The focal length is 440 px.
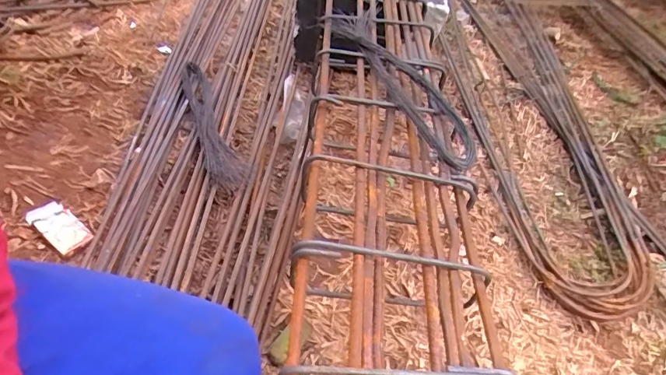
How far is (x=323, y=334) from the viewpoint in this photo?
696 mm

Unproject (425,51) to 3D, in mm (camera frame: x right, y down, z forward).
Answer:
(203, -296, 951)

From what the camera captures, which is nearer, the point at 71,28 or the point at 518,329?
the point at 518,329

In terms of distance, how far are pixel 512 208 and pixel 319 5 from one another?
0.649 m

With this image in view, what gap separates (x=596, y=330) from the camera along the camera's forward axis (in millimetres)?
729

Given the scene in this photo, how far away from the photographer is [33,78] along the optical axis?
3.071 feet

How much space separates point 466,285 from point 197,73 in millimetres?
794

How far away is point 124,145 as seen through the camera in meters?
0.927

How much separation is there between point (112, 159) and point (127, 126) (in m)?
0.122

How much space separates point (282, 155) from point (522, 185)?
1.750 feet

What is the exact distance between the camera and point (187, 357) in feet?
1.383

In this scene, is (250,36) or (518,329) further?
(250,36)

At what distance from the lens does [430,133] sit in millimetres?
655

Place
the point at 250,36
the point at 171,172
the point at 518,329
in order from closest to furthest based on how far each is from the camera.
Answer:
the point at 518,329 < the point at 171,172 < the point at 250,36

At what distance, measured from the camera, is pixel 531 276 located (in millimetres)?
781

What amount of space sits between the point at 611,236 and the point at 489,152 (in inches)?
11.27

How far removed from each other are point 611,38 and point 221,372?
1.283m

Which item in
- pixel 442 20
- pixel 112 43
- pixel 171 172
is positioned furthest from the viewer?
pixel 112 43

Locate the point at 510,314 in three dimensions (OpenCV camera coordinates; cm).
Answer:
(29.1, 20.9, 71.7)

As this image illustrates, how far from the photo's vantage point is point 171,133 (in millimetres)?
964

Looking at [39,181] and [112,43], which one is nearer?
[39,181]

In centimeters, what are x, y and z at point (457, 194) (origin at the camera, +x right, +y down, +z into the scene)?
(18.1, 1.0, 63.4)

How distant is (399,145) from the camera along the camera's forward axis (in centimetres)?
102.6
